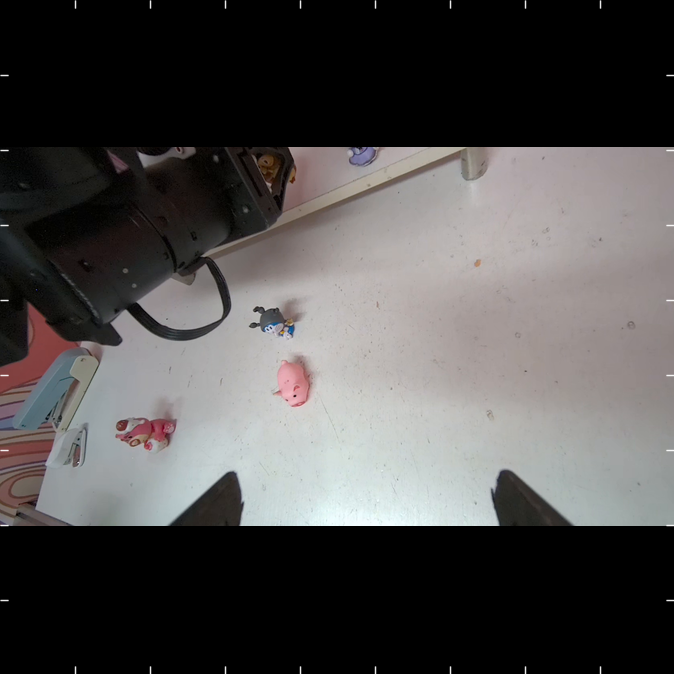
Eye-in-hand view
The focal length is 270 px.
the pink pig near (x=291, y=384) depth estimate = 30.4 cm
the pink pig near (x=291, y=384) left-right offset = left 8.5 cm
